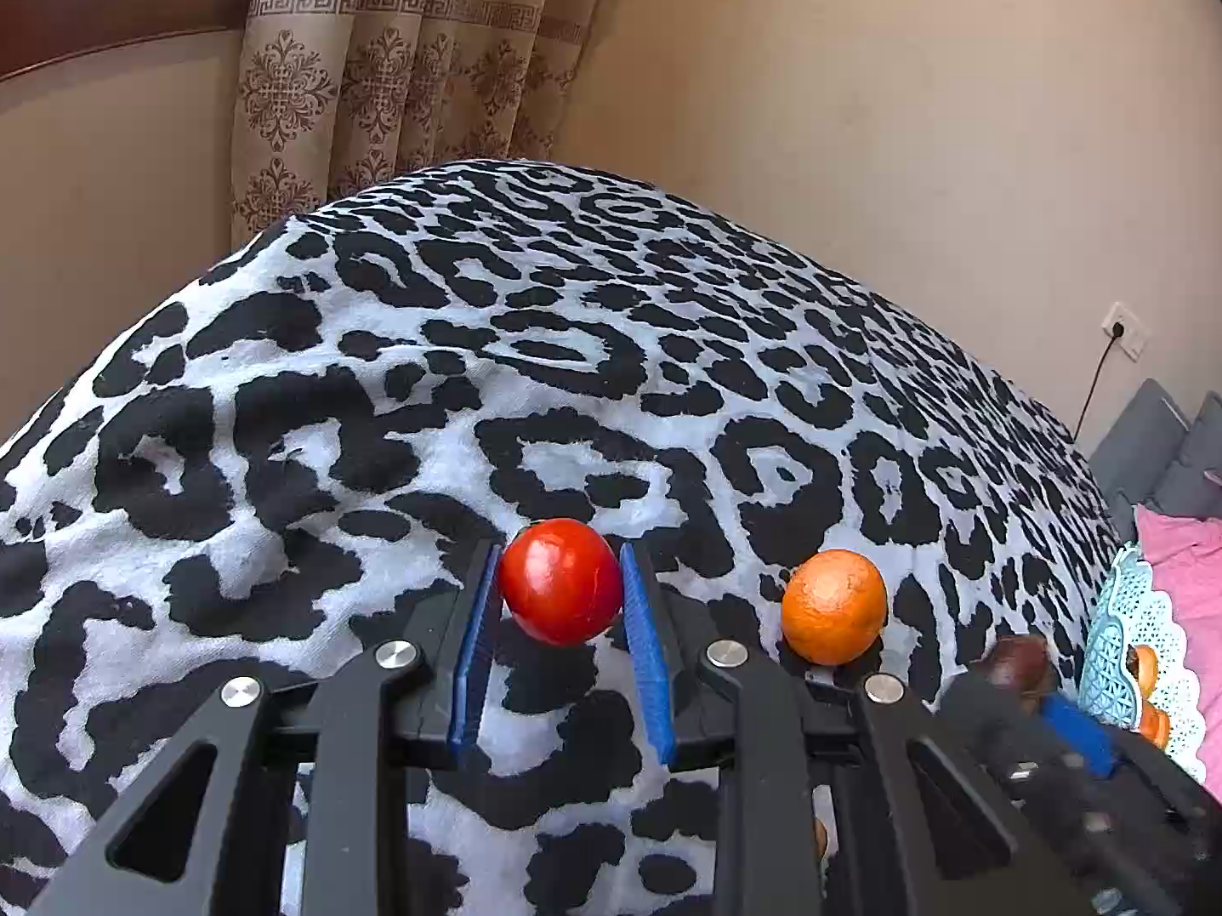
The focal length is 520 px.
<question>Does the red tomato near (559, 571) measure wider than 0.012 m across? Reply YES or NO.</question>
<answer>YES</answer>
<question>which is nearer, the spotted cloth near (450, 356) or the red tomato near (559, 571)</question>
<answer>red tomato</answer>
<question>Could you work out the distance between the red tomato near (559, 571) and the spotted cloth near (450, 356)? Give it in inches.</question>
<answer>4</answer>
